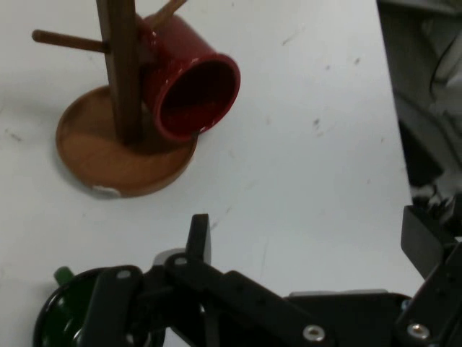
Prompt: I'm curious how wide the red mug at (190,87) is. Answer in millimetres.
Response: About 96 mm.

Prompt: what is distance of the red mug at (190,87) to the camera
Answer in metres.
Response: It's 0.481 m away.

